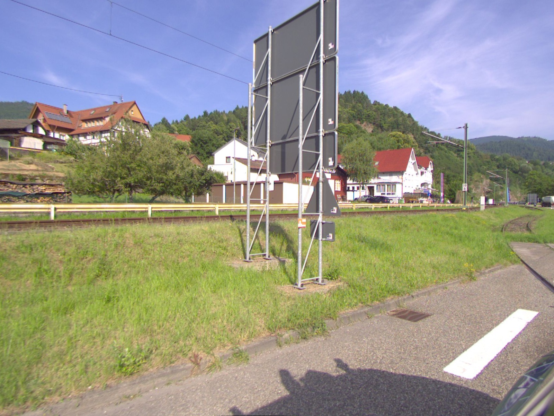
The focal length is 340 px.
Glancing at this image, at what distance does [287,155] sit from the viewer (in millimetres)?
6679

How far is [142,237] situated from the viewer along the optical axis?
620cm

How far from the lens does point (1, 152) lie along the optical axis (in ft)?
114

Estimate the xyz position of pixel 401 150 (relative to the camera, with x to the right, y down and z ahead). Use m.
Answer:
(26.98, -11.95, 76.30)

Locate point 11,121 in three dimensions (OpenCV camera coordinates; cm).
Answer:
(-3947, -1241, 4879)

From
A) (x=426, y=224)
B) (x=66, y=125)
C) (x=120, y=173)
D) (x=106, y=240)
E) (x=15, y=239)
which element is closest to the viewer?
(x=15, y=239)

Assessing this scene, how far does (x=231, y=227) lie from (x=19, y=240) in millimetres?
4242

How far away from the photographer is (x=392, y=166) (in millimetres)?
74055

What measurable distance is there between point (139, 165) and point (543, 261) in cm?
2159

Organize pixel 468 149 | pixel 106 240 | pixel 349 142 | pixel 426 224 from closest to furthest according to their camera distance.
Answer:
pixel 106 240, pixel 426 224, pixel 468 149, pixel 349 142

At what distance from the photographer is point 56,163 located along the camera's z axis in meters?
37.5

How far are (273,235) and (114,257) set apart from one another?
3.92 meters

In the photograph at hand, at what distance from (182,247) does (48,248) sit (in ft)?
7.13

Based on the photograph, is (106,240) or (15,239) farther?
(106,240)

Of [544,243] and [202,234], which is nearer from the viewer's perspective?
[202,234]

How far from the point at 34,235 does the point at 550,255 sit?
45.2 feet

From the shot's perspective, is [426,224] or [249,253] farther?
[426,224]

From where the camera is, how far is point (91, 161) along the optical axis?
75.6 feet

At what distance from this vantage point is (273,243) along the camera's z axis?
312 inches

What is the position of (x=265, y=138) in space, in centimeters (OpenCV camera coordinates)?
(-24, -140, 721)

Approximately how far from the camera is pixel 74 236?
5.55 meters

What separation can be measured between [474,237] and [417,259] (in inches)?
325

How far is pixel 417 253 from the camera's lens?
28.5 feet
